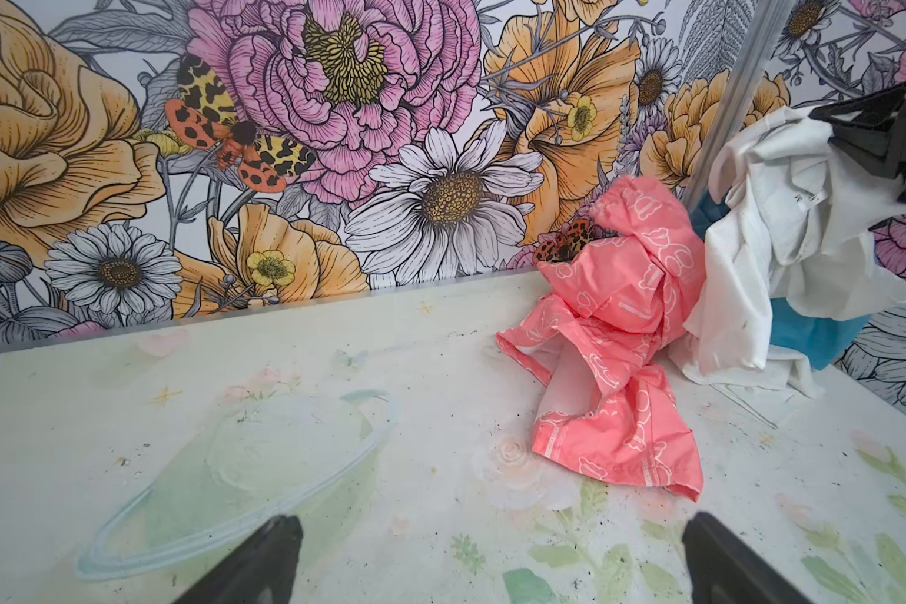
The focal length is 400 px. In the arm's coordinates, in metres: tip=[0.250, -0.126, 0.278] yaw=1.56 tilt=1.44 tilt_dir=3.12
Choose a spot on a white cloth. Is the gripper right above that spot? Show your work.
White cloth: pixel (760, 267)
Where the gripper would land: below the image
Error right in the image ~ 0.290 m
Error up in the image ~ 0.312 m
Image right, in the arm's axes = (cos(yaw), sin(yaw)) = (cos(1.56), sin(1.56)) = (0.011, 1.000)
Image up, in the arm's axes = (-sin(yaw), cos(yaw)) = (-1.000, 0.011)
Move = error right * image right + error up * image up = 0.290 * (0.011, 1.000) + 0.312 * (-1.000, 0.011) = (-0.309, 0.293) m
New position = tip + move = (0.250, -0.126) + (-0.309, 0.293) = (-0.059, 0.167) m
Distance to move = sqrt((-0.309)**2 + 0.293**2) = 0.426 m
Lined up (within 0.02 m)? 0.426 >= 0.02, so no
